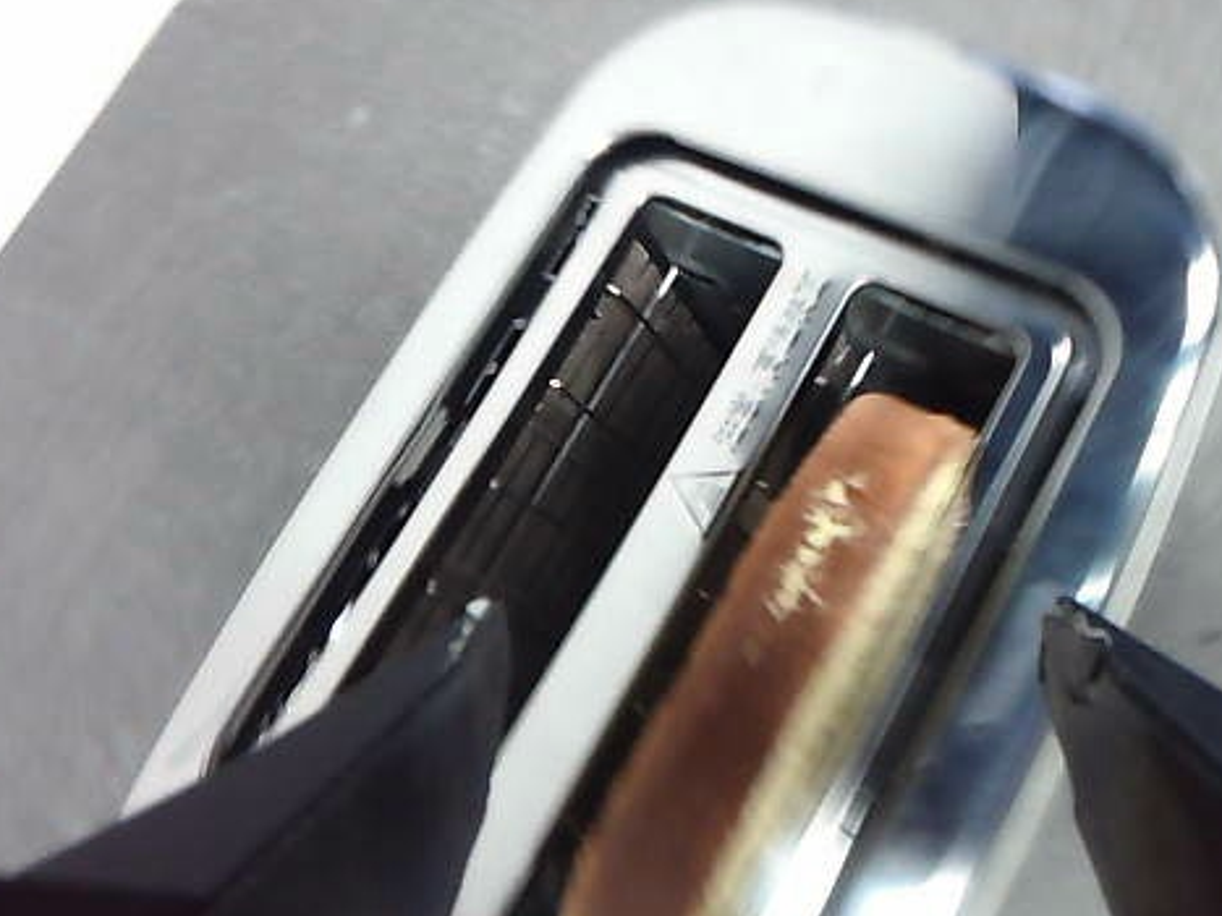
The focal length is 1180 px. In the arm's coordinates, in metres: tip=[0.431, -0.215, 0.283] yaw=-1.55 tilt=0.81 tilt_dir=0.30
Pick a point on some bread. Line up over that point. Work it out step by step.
Bread: pixel (786, 689)
Spot straight below the gripper: (907, 738)
Error right in the image ≈ -0.012 m
Error up in the image ≈ 0.002 m
Image right, in the arm's axes = (cos(yaw), sin(yaw)) = (cos(-1.55), sin(-1.55)) = (0.021, -1.000)
Image up, in the arm's axes = (-sin(yaw), cos(yaw)) = (1.000, 0.021)
Move = error right × image right + error up × image up = -0.012 × (0.021, -1.000) + 0.002 × (1.000, 0.021) = (0.002, 0.012) m
Goal = tip + move = (0.431, -0.215) + (0.002, 0.012) = (0.433, -0.203) m
Length of the move = √(0.002² + 0.012²) = 0.012 m
Lined up to begin with (within 0.02 m)? 0.012 < 0.02, so yes
